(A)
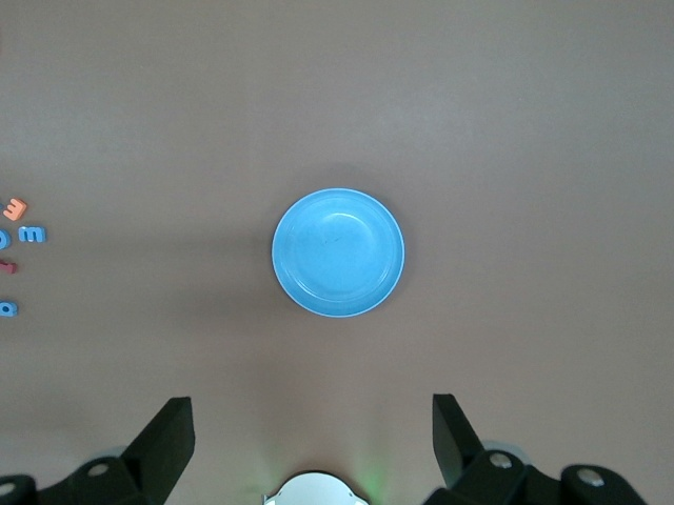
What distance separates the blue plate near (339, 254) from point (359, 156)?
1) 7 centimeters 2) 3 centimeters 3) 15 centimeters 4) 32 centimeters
3
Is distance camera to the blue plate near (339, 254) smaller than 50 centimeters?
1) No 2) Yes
1
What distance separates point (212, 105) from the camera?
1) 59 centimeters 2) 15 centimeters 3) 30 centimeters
1
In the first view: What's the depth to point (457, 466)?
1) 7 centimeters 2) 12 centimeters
2
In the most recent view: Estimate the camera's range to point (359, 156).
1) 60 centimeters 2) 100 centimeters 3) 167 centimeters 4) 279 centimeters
1
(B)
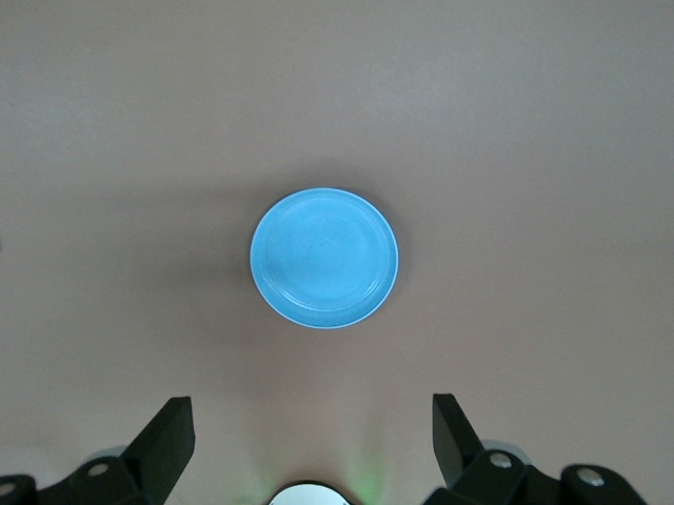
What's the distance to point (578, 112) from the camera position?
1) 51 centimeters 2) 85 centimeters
1
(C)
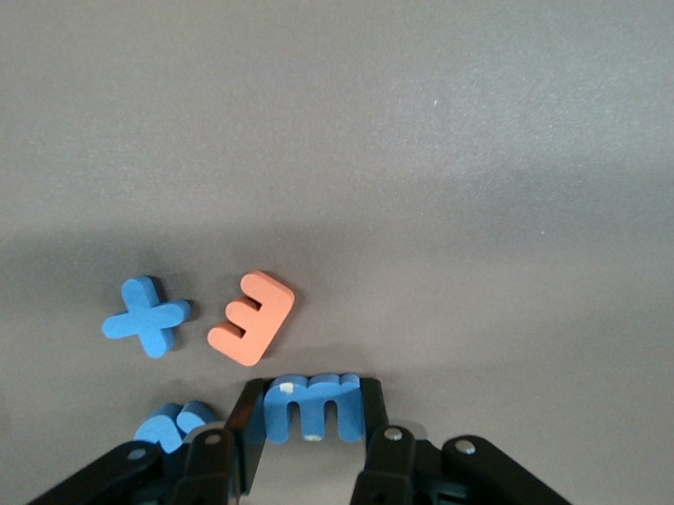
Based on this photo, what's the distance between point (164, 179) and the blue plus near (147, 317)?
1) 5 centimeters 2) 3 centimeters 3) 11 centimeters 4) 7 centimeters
1
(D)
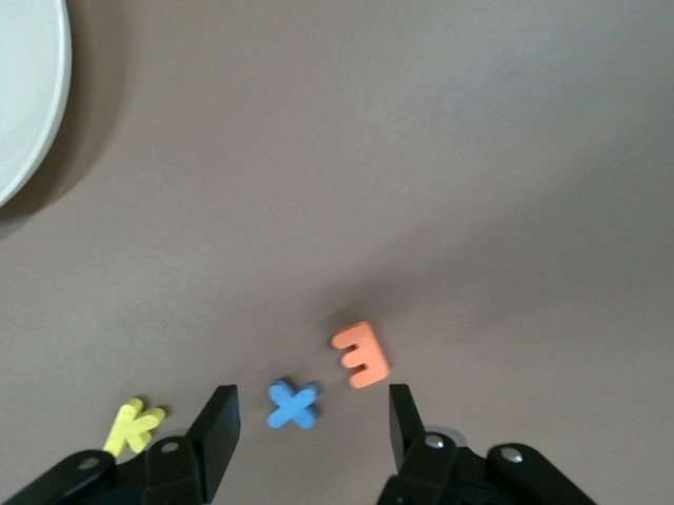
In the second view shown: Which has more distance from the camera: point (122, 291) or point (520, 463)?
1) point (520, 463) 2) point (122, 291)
2
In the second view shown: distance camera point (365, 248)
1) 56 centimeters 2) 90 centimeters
1
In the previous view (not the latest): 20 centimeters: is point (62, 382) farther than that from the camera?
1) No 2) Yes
1
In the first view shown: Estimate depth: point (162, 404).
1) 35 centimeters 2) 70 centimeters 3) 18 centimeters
2
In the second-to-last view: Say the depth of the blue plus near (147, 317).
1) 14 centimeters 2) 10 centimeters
1
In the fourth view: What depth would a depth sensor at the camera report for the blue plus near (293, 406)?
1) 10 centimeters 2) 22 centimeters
2
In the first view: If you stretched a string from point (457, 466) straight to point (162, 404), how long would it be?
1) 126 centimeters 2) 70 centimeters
2
